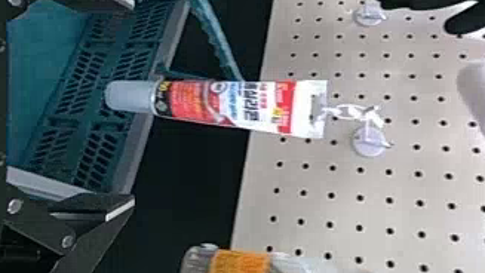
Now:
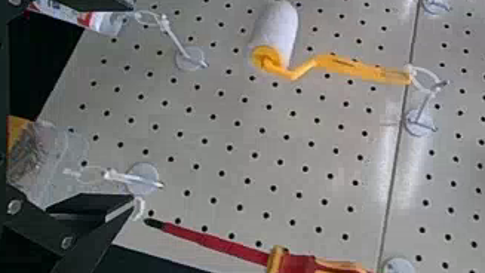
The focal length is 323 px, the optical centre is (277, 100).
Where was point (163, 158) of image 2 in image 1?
[381, 263]
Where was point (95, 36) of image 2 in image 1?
[265, 139]
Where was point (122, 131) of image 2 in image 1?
[324, 239]
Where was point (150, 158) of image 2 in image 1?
[366, 266]
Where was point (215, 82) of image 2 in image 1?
[407, 162]
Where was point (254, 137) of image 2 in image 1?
[479, 219]
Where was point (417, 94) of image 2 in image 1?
out of view
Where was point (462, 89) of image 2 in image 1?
out of view
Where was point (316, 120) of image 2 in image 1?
out of view
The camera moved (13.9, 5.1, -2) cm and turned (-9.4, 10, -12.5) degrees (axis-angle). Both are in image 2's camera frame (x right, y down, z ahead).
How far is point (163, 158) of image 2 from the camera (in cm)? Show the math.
Same point in image 1: (381, 263)
Lens distortion: small
With the camera's turn undone = (381, 263) rotated by (9.4, -10, 12.5) degrees = (289, 208)
Parallax in x = 289 - 163 = 126 px
Pixels from centre = 289 - 277 = 12 px
Depth = (focal length * move right - pixels from centre * move ahead) / parallax = (323 * 13.9 - 12 * (-2)) / 126 = (4489.7 - (-24)) / 126 = 4513.7 / 126 = 35.8 cm
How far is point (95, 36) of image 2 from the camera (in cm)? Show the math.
Same point in image 1: (265, 139)
Lens distortion: small
With the camera's turn undone = (265, 139) rotated by (9.4, -10, 12.5) degrees = (206, 77)
Parallax in x = 206 - 95 = 111 px
Pixels from centre = 206 - 277 = -71 px
Depth = (focal length * move right - pixels from centre * move ahead) / parallax = (323 * 13.9 - (-71) * (-2)) / 111 = (4489.7 - 142) / 111 = 4347.7 / 111 = 39.2 cm
